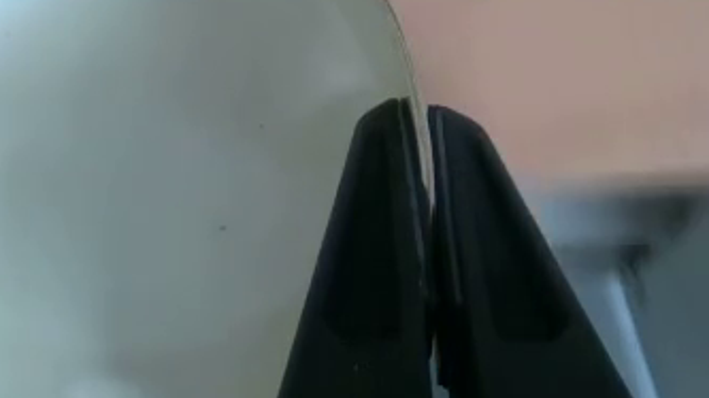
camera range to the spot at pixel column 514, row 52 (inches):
11.9
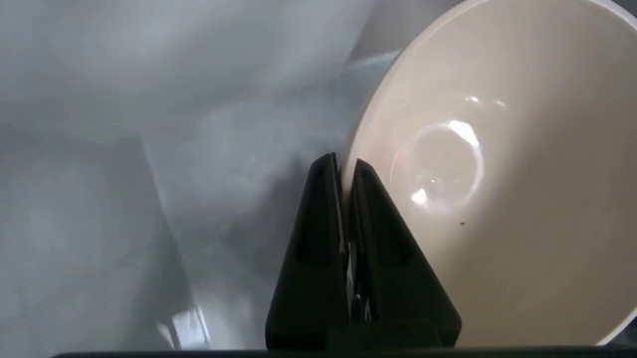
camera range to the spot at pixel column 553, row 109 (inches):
6.0
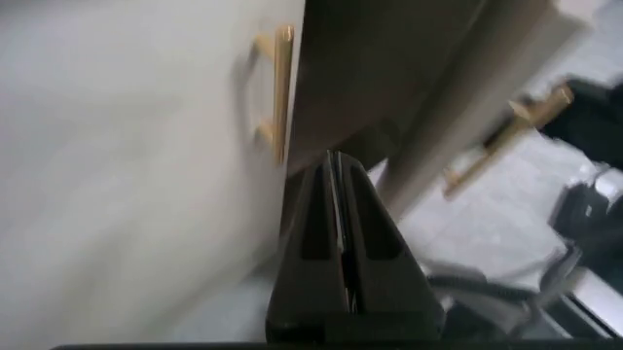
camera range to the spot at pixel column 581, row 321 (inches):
15.7
